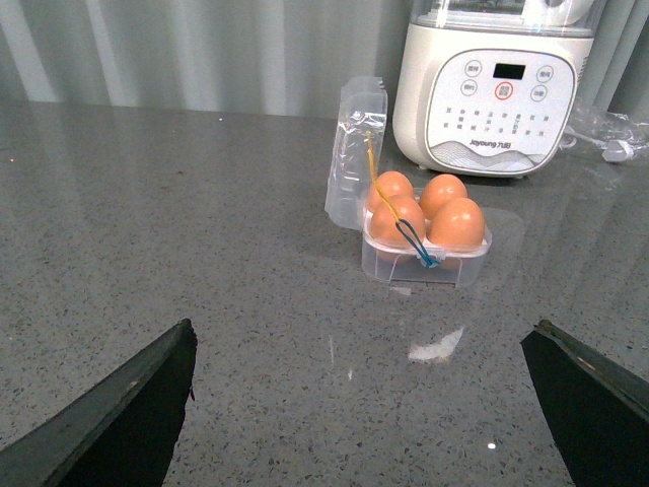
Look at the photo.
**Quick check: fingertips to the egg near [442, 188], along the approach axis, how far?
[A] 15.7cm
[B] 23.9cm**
[B] 23.9cm

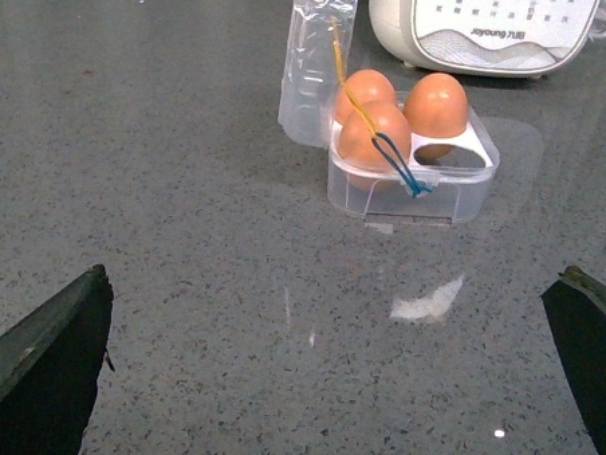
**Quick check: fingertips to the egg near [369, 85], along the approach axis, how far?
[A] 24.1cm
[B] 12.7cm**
[A] 24.1cm

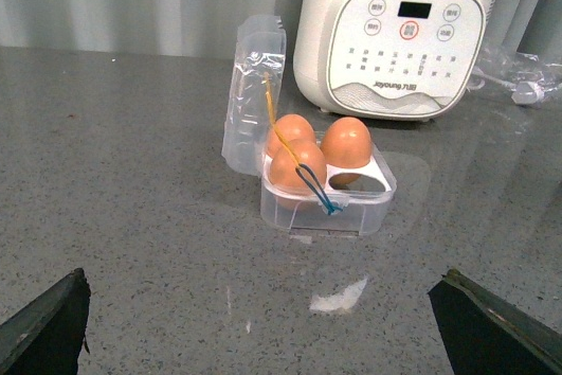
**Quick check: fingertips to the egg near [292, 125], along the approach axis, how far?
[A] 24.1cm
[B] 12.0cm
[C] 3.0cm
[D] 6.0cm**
[A] 24.1cm

